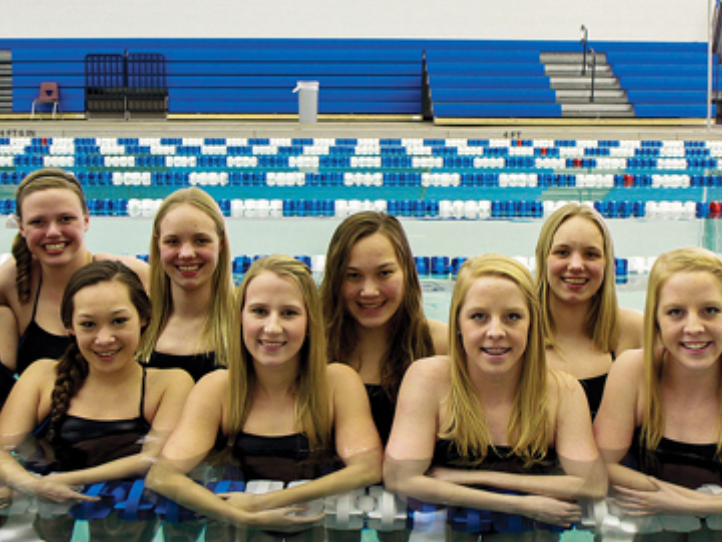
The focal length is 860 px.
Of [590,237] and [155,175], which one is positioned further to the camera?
[155,175]

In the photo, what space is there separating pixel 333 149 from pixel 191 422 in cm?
833

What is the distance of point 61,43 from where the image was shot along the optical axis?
13.8 m

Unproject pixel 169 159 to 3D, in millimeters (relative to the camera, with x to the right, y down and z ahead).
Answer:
(-1996, -1165, 8966)

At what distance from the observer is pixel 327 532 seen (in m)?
1.81

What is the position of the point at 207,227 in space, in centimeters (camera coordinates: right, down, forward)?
(-43, -12, 240)

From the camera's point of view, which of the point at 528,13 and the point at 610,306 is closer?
the point at 610,306

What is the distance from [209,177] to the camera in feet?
24.5

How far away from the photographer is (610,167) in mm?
8846

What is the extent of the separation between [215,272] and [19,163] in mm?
6953

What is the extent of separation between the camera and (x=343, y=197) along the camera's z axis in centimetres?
760

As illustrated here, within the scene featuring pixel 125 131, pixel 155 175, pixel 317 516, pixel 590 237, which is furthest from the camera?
pixel 125 131

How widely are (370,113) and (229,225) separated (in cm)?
799

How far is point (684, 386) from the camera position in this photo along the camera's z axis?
193cm

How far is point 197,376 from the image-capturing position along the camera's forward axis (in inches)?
95.4

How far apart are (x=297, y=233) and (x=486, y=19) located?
9.43 metres

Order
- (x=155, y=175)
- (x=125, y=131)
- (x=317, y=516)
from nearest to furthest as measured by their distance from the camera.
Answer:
(x=317, y=516) → (x=155, y=175) → (x=125, y=131)

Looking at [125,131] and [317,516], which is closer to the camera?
[317,516]

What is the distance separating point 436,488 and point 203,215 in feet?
3.32

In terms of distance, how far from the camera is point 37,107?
13706 millimetres

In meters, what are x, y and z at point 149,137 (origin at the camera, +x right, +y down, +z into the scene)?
(-2.84, -1.80, 11.54)

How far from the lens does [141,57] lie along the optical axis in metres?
13.9

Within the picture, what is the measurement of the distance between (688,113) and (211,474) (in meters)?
12.4
